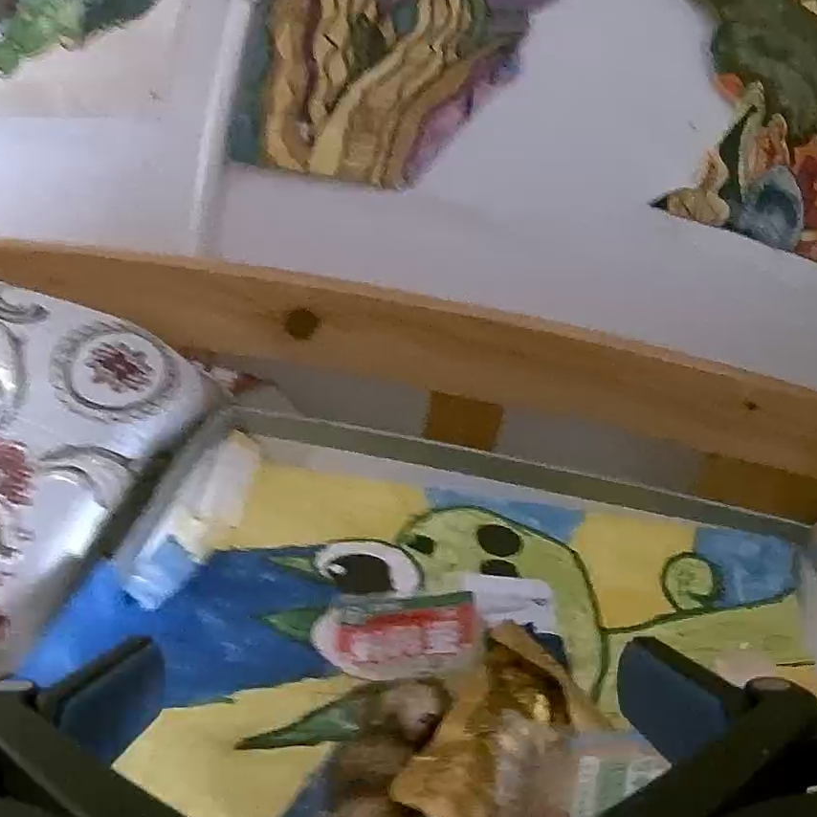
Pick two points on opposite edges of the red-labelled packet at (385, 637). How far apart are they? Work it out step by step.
Actual size ≈ 7.3 cm
Opposite edges: (314, 642), (482, 632)
Size in the image = √((482 − 314)² + (642 − 632)²) = 168 px
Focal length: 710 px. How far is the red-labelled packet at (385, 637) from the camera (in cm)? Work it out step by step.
Distance from the camera = focal length × actual size / size in the image = 710 × 7.3 / 168 = 30.9 cm
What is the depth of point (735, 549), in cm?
37.4
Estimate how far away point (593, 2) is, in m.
0.388
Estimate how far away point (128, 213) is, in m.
0.465
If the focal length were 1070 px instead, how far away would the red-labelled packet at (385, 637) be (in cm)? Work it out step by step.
Distance from the camera = focal length × actual size / size in the image = 1070 × 7.3 / 168 = 46.5 cm
